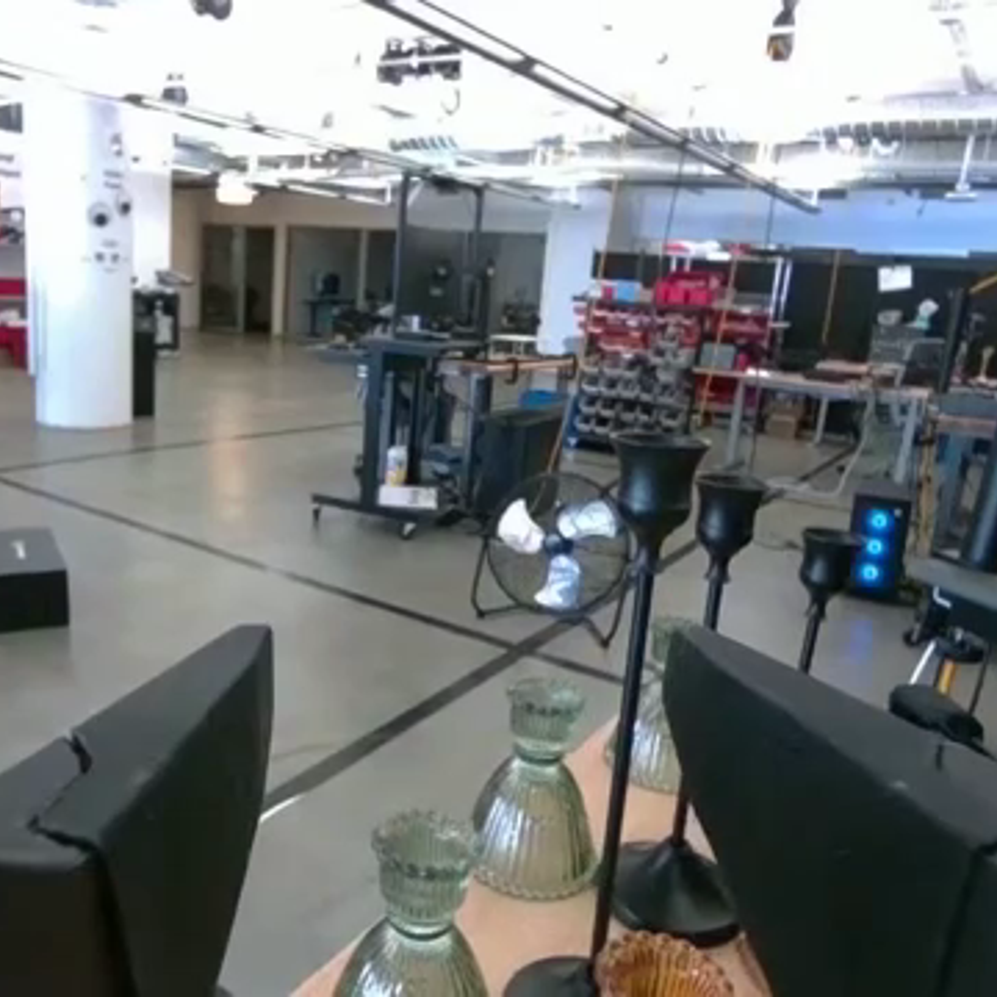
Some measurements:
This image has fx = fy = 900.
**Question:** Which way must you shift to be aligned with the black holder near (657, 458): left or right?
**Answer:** Going by the photo, right.

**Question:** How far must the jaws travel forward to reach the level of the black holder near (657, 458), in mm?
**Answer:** Something like 180 mm.

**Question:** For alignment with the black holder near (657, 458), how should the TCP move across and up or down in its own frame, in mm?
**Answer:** Go 74 mm to the right and 28 mm down.

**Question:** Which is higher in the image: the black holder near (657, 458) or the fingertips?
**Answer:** The black holder near (657, 458) is higher in the image.

